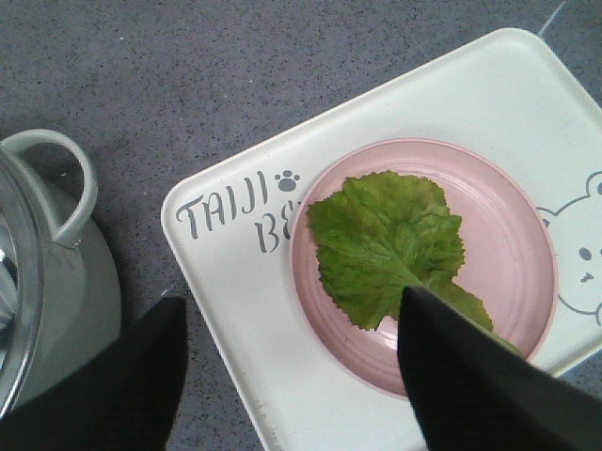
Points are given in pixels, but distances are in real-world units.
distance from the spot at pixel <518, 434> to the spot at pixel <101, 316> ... 10.6 inches.
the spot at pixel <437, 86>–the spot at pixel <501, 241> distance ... 5.8 inches.
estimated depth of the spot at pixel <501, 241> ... 14.4 inches.
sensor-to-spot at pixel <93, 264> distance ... 11.3 inches.
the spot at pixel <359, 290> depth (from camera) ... 13.4 inches.
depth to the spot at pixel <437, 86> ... 16.4 inches.
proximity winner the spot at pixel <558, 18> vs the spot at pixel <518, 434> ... The spot at pixel <518, 434>.
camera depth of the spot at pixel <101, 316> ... 11.3 inches.
